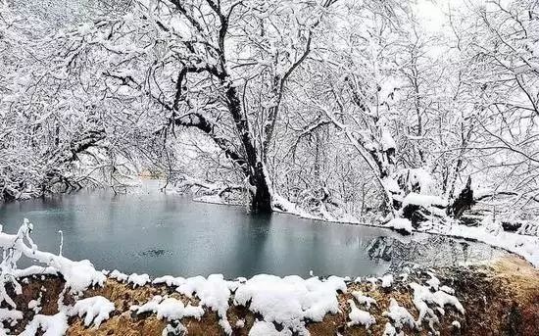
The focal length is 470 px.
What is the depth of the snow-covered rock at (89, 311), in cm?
295.9
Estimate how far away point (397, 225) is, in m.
5.87
